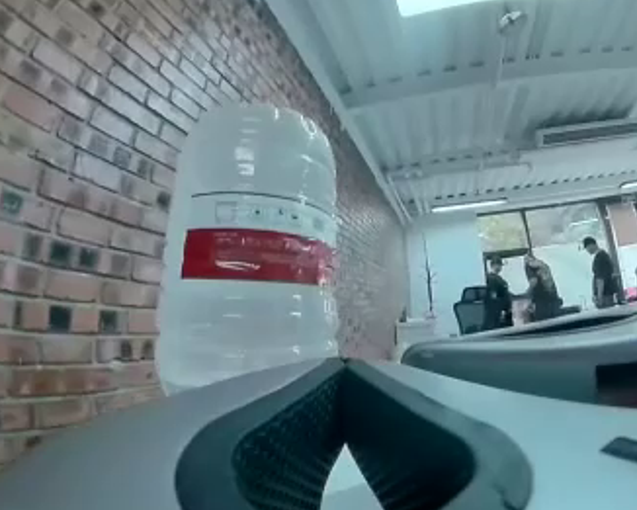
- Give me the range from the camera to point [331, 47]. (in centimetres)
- The distance from the camera to point [331, 47] is 187.6 centimetres.
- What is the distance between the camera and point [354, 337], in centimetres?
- Point [354, 337] appears at a camera distance of 204.5 centimetres.
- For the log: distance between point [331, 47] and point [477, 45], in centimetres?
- distance from point [331, 47] to point [477, 45] is roughly 117.4 centimetres
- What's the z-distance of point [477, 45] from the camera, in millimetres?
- Point [477, 45] is at a depth of 1722 millimetres.
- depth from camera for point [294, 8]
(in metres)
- Point [294, 8] lies at roughly 1.425 metres from the camera.
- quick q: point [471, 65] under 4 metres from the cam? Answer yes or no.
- yes
